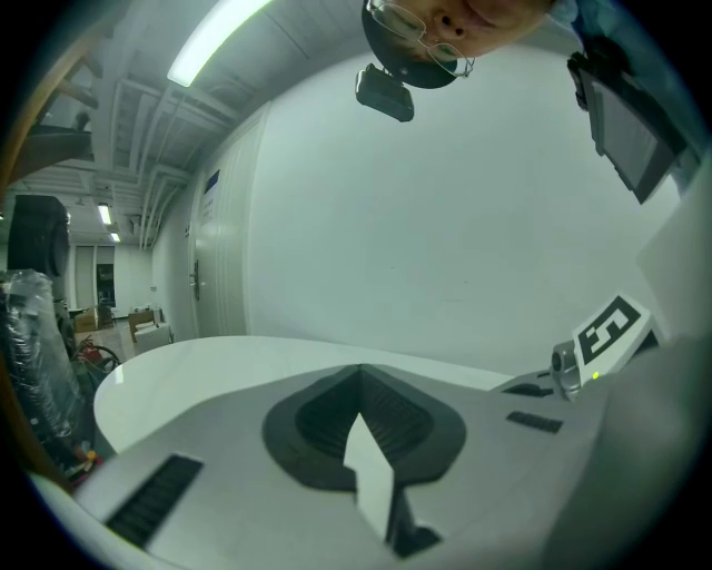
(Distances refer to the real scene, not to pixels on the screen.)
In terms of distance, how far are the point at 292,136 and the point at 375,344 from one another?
79.7cm

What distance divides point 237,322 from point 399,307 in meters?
0.871

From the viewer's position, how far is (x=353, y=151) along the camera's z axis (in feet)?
1.359

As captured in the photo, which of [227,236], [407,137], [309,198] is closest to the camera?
[407,137]

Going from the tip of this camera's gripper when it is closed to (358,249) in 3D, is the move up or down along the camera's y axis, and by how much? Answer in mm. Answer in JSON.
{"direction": "up", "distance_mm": 148}

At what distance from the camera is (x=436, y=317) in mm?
394

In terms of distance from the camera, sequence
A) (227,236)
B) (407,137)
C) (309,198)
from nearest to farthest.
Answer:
1. (407,137)
2. (309,198)
3. (227,236)

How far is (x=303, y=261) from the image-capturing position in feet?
1.780

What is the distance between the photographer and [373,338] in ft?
1.557

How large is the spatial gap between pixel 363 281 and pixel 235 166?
909mm

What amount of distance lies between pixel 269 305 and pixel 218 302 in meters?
0.560

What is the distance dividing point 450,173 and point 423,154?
8.4 centimetres

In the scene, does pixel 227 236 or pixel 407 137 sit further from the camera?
pixel 227 236

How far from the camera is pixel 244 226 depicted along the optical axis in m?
0.661

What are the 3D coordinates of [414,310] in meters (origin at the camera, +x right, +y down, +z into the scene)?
(0.150, 0.066, 0.415)

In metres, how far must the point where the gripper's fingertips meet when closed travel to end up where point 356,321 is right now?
0.385

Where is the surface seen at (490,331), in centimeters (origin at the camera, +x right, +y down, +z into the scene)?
(32.9, 11.5, 34.1)

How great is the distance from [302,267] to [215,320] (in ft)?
3.115

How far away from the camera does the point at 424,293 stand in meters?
0.400

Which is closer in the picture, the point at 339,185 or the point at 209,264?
the point at 339,185

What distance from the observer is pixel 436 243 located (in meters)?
0.371

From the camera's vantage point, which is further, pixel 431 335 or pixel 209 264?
pixel 209 264

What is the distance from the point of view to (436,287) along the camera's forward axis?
1.264 ft

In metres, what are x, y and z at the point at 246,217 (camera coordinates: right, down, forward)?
(-0.492, -0.300, 0.647)

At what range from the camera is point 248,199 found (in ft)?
2.062

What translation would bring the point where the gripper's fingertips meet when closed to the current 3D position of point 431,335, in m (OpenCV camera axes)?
(0.187, 0.080, 0.295)

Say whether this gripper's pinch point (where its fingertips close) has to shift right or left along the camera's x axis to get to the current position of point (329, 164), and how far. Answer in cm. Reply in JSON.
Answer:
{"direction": "left", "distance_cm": 8.9}
